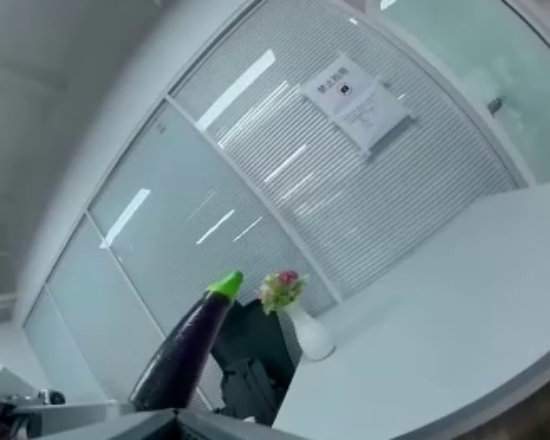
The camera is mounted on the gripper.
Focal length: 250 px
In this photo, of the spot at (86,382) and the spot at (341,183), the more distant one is the spot at (86,382).
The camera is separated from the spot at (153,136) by 1.67 m.
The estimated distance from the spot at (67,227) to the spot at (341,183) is 2.23 m.
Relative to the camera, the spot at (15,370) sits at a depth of 1.65 m.
